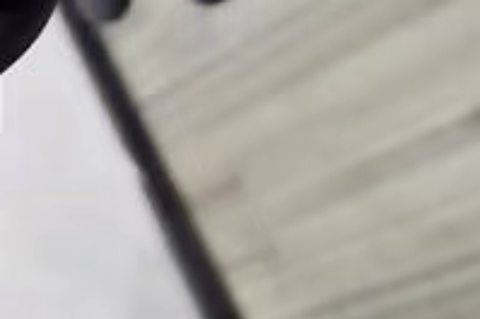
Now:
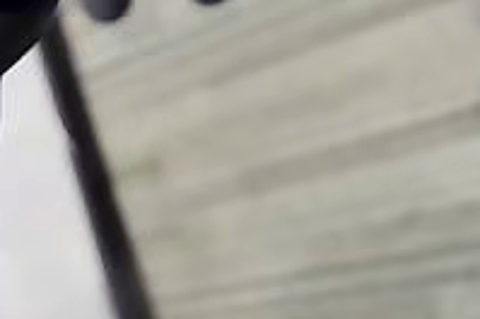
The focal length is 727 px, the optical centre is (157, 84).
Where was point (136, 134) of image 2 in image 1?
[208, 154]
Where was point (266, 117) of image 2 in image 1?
[353, 113]
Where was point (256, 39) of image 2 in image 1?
[330, 34]
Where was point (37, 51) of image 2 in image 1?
[96, 88]
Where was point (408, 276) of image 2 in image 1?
out of view
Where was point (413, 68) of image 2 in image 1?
out of view
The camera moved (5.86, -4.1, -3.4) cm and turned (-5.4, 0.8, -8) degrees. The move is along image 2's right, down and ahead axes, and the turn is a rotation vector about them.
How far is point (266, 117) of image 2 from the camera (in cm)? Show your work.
In image 1: (353, 113)
Lens distortion: small
Corrected for the turn = (353, 113) rotated by (5.4, -0.8, 8) degrees = (341, 71)
Parallax in x = 341 - 266 = 75 px
Pixels from centre = 341 - 157 = 184 px
Depth = (focal length * move right - pixels from centre * move ahead) / parallax = (727 * 5.86 - 184 * (-3.4)) / 75 = (4260.22 - (-625.6)) / 75 = 4885.82 / 75 = 65.1 cm
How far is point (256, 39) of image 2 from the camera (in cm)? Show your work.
In image 1: (330, 34)
Lens distortion: small
Corrected for the turn = (330, 34) rotated by (5.4, -0.8, 8) degrees = (331, -11)
Parallax in x = 331 - 256 = 75 px
Pixels from centre = 331 - 157 = 174 px
Depth = (focal length * move right - pixels from centre * move ahead) / parallax = (727 * 5.86 - 174 * (-3.4)) / 75 = (4260.22 - (-591.6)) / 75 = 4851.82 / 75 = 64.7 cm
